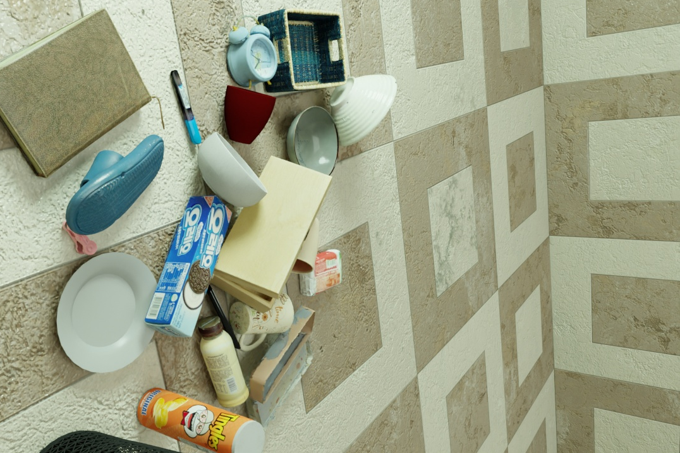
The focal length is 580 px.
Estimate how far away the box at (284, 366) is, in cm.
112.2
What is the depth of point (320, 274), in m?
1.212
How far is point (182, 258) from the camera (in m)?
0.886
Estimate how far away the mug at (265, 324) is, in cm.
106.5
